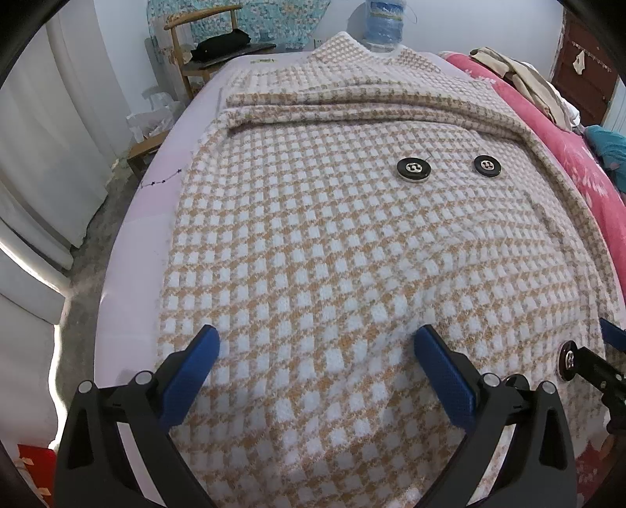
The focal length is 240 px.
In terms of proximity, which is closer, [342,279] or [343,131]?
[342,279]

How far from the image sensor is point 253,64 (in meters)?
0.36

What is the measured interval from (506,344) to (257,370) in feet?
0.40

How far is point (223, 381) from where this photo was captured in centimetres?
9.9

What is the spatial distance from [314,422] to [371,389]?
2.7 centimetres

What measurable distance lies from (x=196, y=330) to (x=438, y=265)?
0.427 feet

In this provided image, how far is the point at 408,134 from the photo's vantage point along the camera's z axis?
183mm

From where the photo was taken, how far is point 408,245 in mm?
126

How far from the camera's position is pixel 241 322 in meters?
0.11

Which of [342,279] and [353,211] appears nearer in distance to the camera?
[342,279]

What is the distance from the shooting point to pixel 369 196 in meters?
0.15

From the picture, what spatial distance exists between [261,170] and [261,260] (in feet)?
0.26

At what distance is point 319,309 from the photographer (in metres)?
0.11

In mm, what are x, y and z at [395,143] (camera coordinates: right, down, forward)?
(70, -101, 179)

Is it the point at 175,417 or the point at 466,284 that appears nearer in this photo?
the point at 175,417

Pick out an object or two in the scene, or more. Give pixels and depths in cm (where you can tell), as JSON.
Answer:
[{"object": "pale lilac bed sheet", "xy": [129, 254], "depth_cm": 14.7}, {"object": "wooden chair", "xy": [178, 47]}, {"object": "tan-and-white houndstooth coat", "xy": [333, 234], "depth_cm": 13.7}, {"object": "water bottle", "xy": [385, 23]}]

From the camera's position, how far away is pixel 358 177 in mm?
162

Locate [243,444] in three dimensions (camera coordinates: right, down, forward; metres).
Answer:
(-0.031, 0.080, 0.080)
